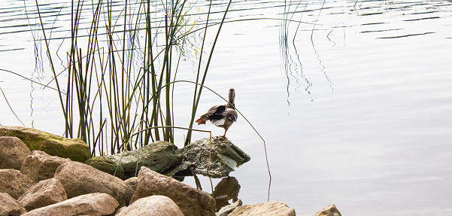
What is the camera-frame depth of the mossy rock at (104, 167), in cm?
468.4
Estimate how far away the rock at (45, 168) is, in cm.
390.2
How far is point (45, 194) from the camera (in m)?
3.236
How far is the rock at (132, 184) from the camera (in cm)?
415.6
